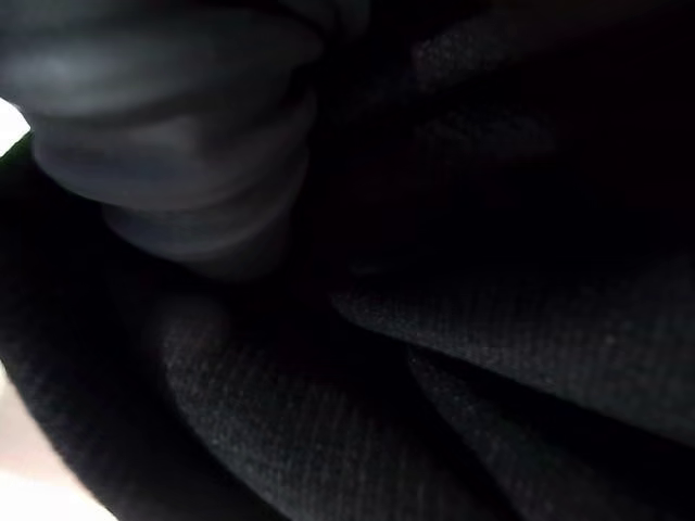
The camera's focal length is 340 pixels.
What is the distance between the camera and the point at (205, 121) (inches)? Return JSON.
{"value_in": 2.2}

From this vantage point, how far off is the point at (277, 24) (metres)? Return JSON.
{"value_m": 0.056}

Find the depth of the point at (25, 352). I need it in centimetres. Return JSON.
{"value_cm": 6.4}

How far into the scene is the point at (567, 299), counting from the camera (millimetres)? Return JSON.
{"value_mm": 59}

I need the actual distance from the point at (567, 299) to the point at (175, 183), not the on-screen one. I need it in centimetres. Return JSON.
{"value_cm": 7.1}

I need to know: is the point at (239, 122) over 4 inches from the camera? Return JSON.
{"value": false}

